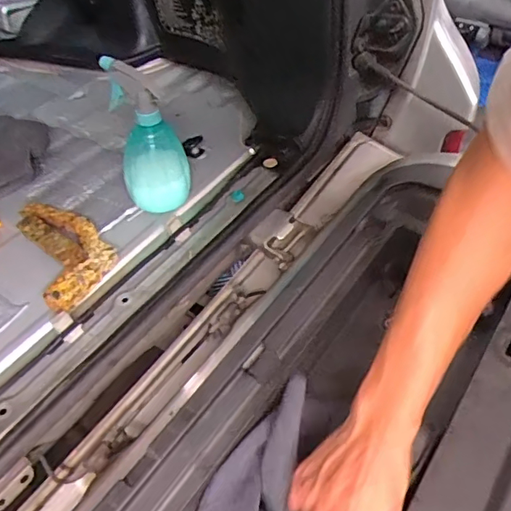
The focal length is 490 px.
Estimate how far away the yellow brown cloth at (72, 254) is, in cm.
63.3
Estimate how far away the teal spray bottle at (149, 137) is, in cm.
63.6
